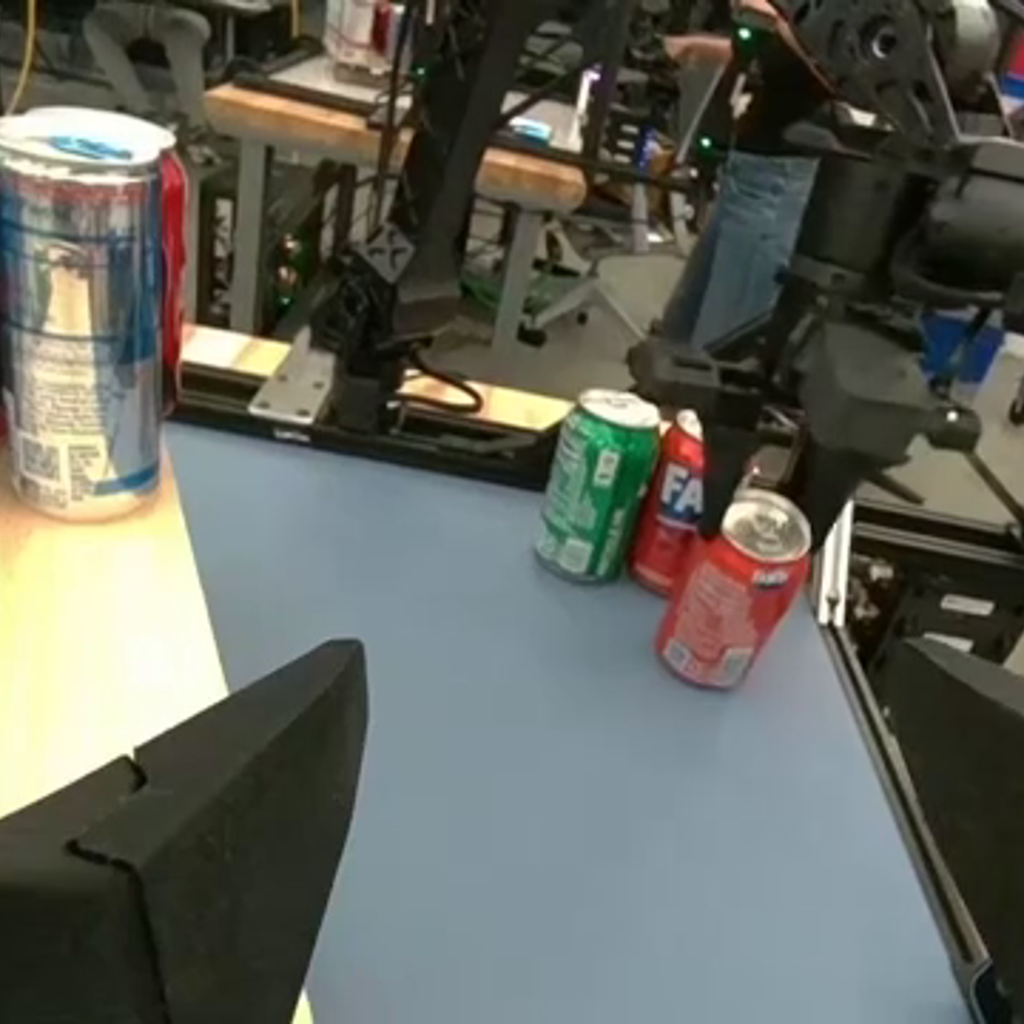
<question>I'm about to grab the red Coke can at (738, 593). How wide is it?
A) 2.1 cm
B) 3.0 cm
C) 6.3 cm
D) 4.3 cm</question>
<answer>C) 6.3 cm</answer>
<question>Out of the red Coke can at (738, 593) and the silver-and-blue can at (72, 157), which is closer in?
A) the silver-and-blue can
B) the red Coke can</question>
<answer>A) the silver-and-blue can</answer>
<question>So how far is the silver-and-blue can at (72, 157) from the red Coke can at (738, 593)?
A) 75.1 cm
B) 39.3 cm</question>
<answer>B) 39.3 cm</answer>
